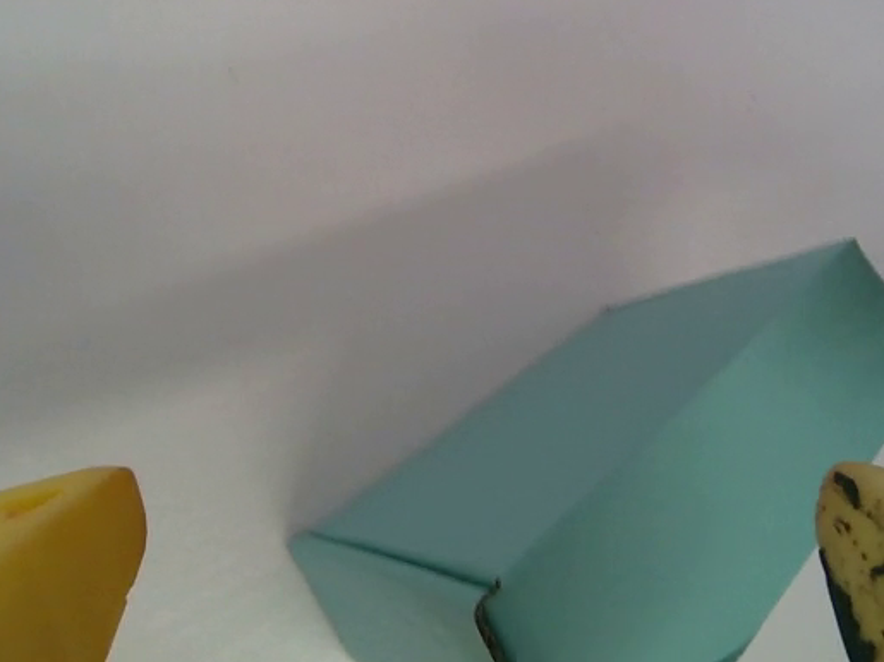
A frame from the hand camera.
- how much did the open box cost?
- can't tell from a photo
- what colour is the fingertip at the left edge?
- yellow-orange
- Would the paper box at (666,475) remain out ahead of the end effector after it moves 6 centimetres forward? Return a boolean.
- False
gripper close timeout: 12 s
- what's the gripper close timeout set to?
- 12 s
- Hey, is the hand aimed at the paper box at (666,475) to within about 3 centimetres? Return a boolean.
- False
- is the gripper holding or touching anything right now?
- No, nothing appears to be held between the fingers.
